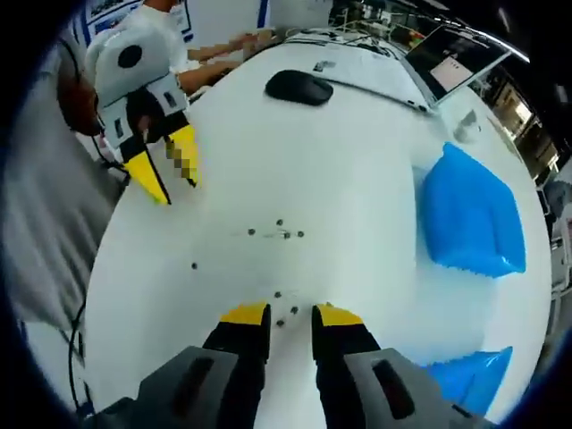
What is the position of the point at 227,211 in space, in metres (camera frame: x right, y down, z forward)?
(-0.055, -0.004, 0.159)

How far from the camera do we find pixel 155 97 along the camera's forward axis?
0.373 feet

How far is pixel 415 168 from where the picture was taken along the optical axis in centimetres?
18.6

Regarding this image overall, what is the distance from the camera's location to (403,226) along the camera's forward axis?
15.5cm

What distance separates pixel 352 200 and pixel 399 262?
7.0 cm

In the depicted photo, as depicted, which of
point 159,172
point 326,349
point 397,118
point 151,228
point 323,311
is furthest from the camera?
point 397,118

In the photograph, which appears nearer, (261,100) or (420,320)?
(420,320)

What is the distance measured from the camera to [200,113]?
22.7cm

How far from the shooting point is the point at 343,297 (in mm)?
130

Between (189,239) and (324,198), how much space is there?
12.5cm

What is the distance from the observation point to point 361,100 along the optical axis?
244mm

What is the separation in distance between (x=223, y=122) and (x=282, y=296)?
0.21 metres

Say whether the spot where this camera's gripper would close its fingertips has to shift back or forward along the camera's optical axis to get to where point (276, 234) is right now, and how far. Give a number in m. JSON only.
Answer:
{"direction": "forward", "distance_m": 0.023}

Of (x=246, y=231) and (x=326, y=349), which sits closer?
(x=326, y=349)

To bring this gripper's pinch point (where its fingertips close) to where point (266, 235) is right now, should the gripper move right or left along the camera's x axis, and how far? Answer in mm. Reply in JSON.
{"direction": "left", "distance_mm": 31}

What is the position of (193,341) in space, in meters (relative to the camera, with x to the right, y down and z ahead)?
(-0.077, 0.100, 0.110)

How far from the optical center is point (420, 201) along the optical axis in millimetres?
167

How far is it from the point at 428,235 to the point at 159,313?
260mm

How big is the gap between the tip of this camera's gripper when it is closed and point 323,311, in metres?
0.03

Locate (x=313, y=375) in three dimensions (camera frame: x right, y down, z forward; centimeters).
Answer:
(1.7, 12.0, 10.3)

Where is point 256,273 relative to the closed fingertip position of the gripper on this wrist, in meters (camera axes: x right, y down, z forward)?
(-0.037, -0.011, 0.010)

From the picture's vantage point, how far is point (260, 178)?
174 millimetres

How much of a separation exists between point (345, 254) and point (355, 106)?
0.22 m

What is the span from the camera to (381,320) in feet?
0.40

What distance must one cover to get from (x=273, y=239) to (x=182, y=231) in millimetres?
84

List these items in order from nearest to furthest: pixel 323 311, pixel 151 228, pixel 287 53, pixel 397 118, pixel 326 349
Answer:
pixel 326 349 → pixel 323 311 → pixel 151 228 → pixel 397 118 → pixel 287 53

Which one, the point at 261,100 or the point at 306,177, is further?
the point at 261,100
